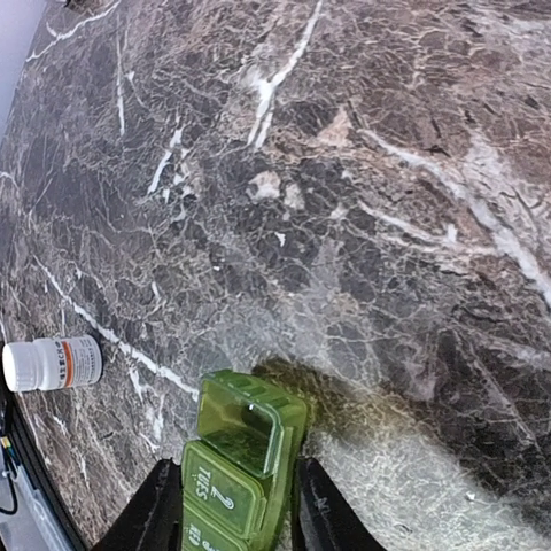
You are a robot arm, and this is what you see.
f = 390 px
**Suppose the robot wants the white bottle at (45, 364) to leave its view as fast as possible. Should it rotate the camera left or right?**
Right

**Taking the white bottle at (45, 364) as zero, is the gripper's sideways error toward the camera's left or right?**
Right

